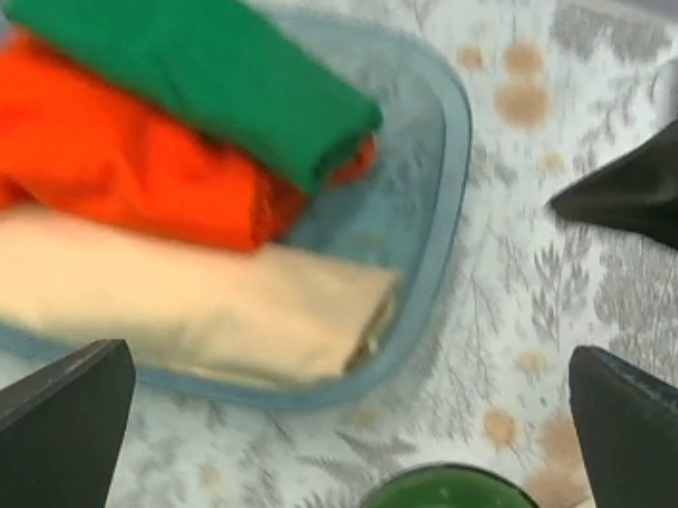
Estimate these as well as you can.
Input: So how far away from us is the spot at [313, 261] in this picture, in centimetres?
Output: about 44.5 cm
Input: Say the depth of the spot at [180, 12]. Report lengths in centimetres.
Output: about 44.1 cm
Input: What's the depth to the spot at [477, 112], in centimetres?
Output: about 53.9 cm
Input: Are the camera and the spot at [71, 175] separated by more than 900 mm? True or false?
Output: false
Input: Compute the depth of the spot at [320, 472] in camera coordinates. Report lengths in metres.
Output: about 0.436 m
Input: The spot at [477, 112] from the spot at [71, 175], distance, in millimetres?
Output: about 279 mm
